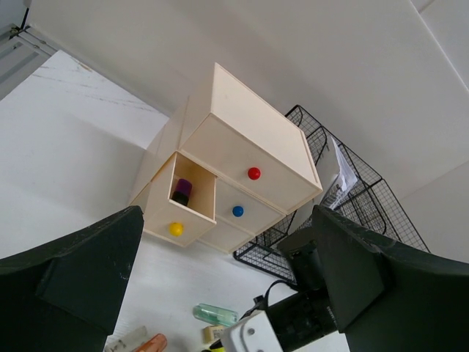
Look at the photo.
To avoid crossing, the arm entering from the image's left edge should take which object, the yellow knob at (176, 229) or the red knob at (254, 172)? Answer: The yellow knob
Suppose the picture is rotated 360 degrees. Which side of the gripper would the yellow knob at (176, 229) then be on, left or right? Answer: Left
If a scanner read this picture from top to bottom, which of the red knob at (254, 172) or the yellow knob at (176, 229) would get scanned first? Answer: The red knob
Would you agree or disagree that, from the camera's view, the purple cap at (185, 186) is not on the gripper's right? Answer: Agree
